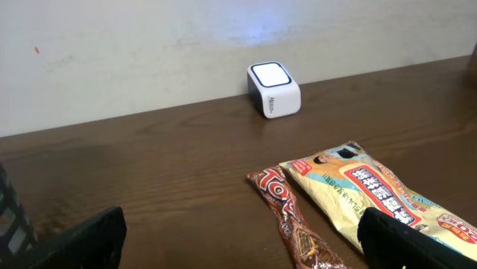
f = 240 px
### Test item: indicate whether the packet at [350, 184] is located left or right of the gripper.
Right, that's it.

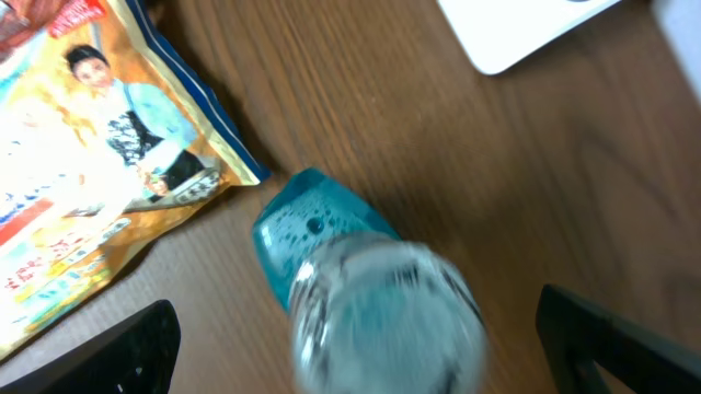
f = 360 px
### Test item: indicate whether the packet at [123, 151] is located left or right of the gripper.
Left, that's it.

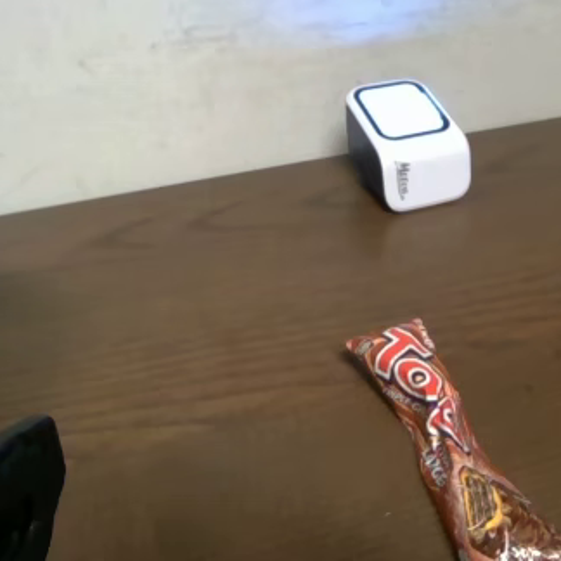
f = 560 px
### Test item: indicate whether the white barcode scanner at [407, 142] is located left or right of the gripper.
Right, that's it.

